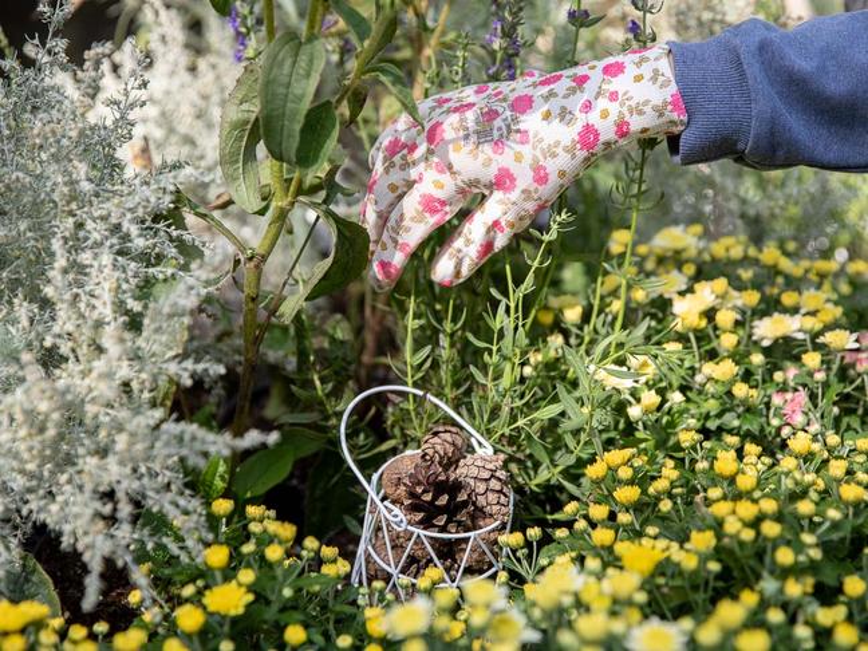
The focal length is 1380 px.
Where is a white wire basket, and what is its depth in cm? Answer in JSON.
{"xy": [399, 524], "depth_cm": 76.3}
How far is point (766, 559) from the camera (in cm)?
64.5
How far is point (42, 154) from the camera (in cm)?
80.2
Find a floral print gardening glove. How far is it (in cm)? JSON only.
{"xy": [507, 156], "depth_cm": 80.2}
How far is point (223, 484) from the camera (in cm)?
85.4
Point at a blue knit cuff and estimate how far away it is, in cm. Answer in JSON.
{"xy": [711, 101], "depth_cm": 79.5}
